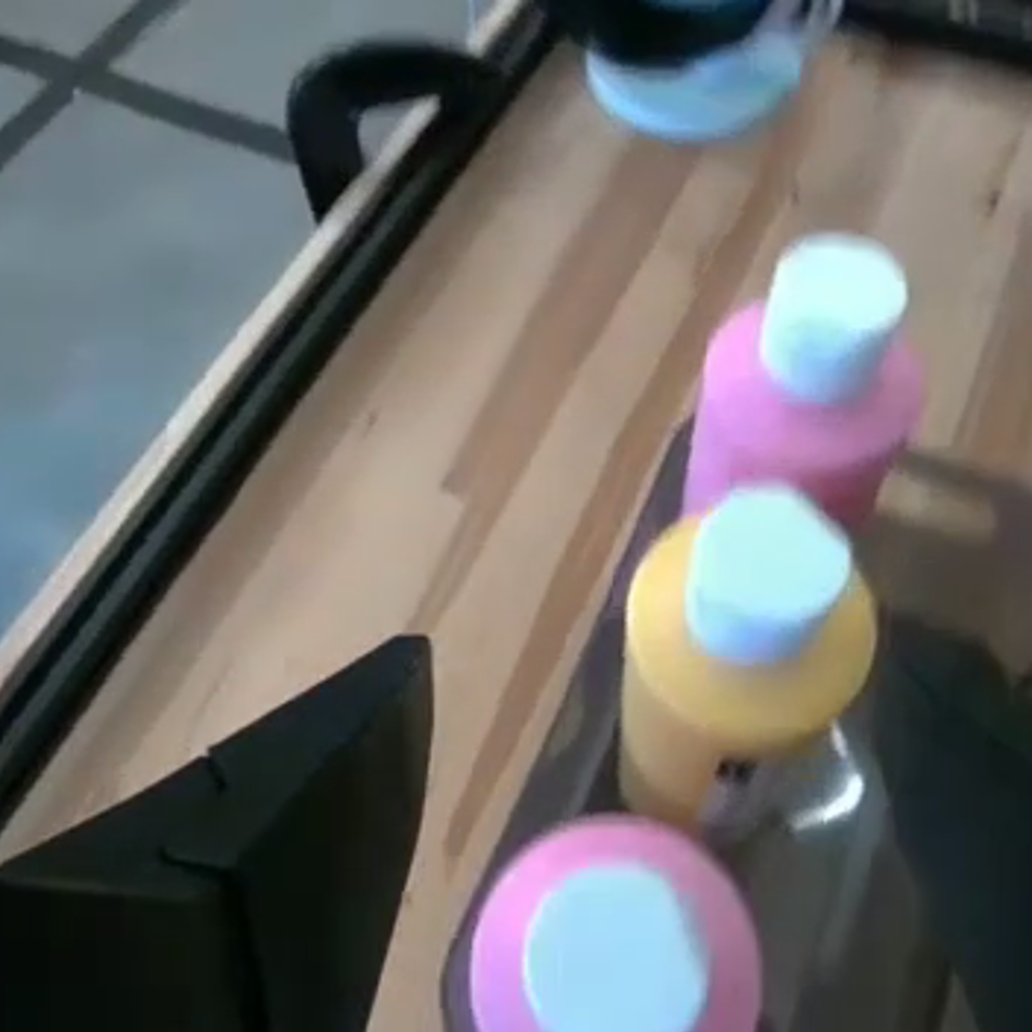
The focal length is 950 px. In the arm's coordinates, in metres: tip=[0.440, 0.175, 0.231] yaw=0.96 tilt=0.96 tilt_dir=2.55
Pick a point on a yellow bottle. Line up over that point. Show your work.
Yellow bottle: at (746, 652)
Where the gripper would land: (641, 877)
Offset right in the picture ≈ 0.021 m
Offset up in the picture ≈ 0.037 m
Picture right, in the arm's axes = (cos(yaw), sin(yaw)) = (cos(0.96), sin(0.96)) = (0.574, 0.819)
Picture up, in the arm's axes = (-sin(yaw), cos(yaw)) = (-0.819, 0.574)
Move = offset right · picture right + offset up · picture up = 0.021 · (0.574, 0.819) + 0.037 · (-0.819, 0.574) = (-0.018, 0.038) m
New position = tip + move = (0.440, 0.175) + (-0.018, 0.038) = (0.422, 0.213) m
Length of the move = √((-0.018)² + 0.038²) = 0.042 m
Lined up before the move (within 0.02 m)? 0.042 ≥ 0.02, so no
